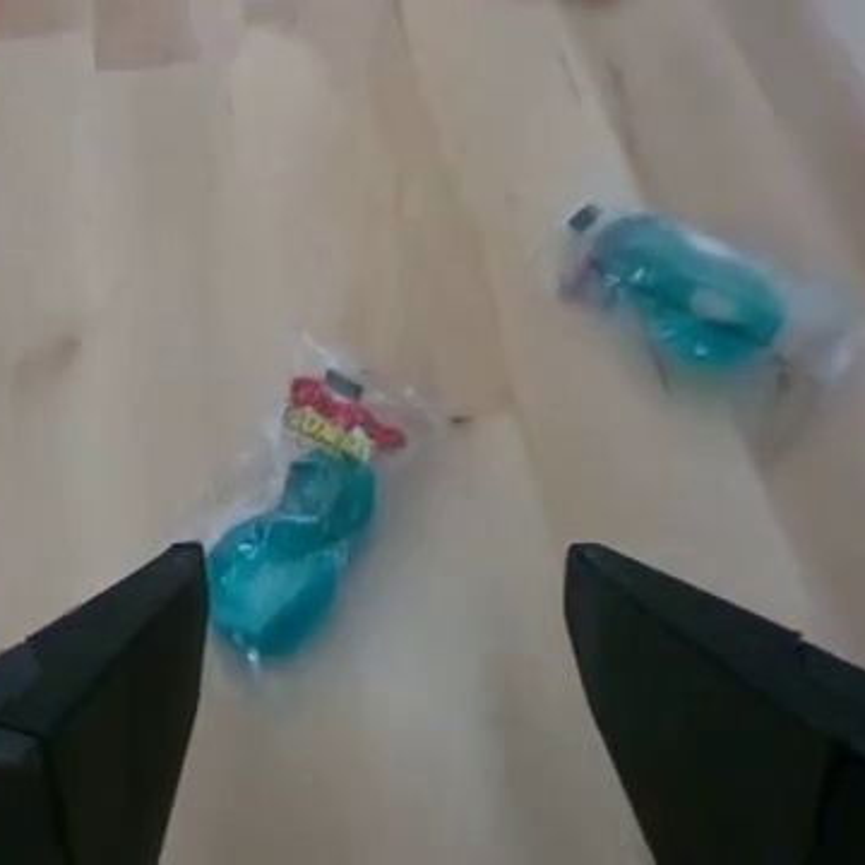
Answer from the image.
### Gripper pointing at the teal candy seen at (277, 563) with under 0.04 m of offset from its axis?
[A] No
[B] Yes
B

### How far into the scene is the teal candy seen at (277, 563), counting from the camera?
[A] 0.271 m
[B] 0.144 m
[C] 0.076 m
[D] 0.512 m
B

